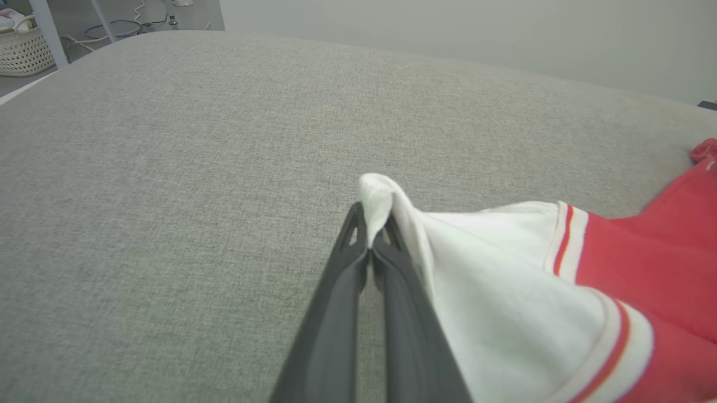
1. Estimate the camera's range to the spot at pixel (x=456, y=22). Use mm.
530 millimetres
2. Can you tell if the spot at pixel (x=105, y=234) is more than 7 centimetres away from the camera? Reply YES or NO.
YES
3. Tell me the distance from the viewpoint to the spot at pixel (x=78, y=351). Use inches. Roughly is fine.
4 inches
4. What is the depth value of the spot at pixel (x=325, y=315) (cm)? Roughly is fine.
6 centimetres
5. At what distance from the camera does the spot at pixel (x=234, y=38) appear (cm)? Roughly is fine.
33 centimetres
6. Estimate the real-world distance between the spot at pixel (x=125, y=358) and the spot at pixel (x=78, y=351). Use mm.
21 millimetres
